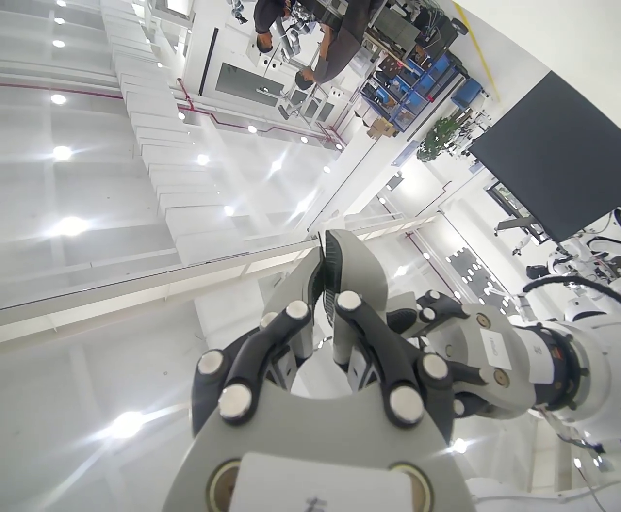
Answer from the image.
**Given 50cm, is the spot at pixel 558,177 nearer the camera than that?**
No

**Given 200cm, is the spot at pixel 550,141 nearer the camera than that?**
Yes

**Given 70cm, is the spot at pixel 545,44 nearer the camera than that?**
Yes

